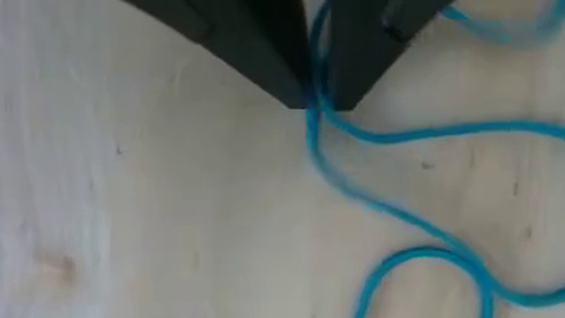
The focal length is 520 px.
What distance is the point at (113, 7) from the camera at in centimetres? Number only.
11.2
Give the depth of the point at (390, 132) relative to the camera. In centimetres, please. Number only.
11.1
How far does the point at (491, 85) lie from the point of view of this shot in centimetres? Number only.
10.9
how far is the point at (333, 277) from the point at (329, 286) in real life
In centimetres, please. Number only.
0.2
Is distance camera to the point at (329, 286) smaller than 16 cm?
yes
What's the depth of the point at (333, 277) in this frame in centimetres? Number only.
11.5
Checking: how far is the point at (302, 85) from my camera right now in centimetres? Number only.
10.0
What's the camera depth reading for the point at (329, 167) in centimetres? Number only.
11.3
